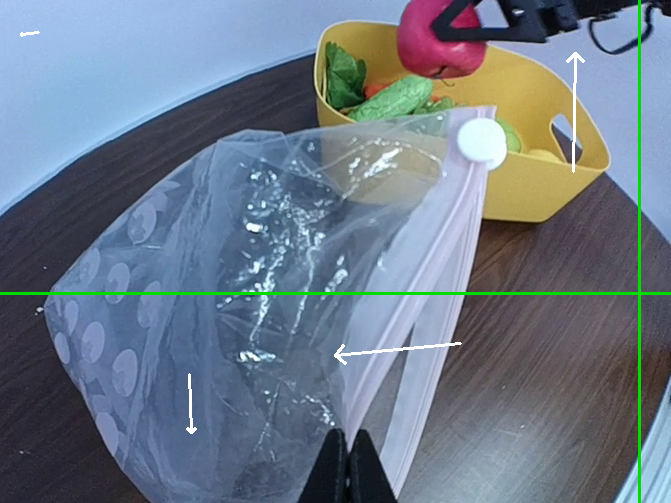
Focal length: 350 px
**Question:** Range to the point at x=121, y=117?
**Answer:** The point at x=121, y=117 sits 381 millimeters from the camera.

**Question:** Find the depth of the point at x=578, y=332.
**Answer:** Measured from the camera, the point at x=578, y=332 is 317 millimeters away.

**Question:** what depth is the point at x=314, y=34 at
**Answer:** The picture puts the point at x=314, y=34 at a depth of 498 millimeters.

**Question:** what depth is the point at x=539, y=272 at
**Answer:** Relative to the camera, the point at x=539, y=272 sits at a depth of 346 millimeters.

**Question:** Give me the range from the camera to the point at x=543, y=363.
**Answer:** Seen from the camera, the point at x=543, y=363 lies at a depth of 298 millimeters.

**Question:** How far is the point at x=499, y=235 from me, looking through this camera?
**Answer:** The scene depth at the point at x=499, y=235 is 364 millimeters.

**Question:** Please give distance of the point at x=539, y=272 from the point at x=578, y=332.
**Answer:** Going straight from the point at x=539, y=272 to the point at x=578, y=332 covers 80 millimeters.

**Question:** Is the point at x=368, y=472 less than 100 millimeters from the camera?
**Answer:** yes

